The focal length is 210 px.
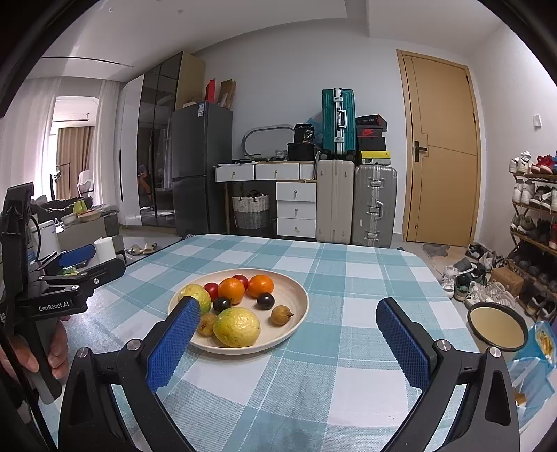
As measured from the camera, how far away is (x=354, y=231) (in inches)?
73.99

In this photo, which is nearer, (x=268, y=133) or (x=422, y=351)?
(x=422, y=351)

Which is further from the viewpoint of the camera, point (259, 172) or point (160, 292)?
point (259, 172)

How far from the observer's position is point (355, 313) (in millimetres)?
311

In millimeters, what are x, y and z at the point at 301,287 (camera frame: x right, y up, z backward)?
(21, -74, -337)

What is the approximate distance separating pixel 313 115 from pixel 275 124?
45.6 cm

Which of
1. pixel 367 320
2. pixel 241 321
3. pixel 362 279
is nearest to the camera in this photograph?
pixel 241 321

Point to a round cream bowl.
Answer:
[496,325]

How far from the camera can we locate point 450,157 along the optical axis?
1.776 metres

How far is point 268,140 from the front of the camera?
233.0 centimetres

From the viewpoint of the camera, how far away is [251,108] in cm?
227.7

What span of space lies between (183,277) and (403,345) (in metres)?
0.433

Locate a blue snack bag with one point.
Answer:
[538, 354]

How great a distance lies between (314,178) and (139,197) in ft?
9.165

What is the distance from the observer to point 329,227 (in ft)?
6.416

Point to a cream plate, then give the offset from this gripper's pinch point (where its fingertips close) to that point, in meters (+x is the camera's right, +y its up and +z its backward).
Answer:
(296,289), offset (0.012, -0.043, -0.219)

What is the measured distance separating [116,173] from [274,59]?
306.2cm

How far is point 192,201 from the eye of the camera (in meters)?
2.283

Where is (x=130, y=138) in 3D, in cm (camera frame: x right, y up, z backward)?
(-251.3, 162.7, -241.5)

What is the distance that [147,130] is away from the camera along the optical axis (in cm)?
235.9
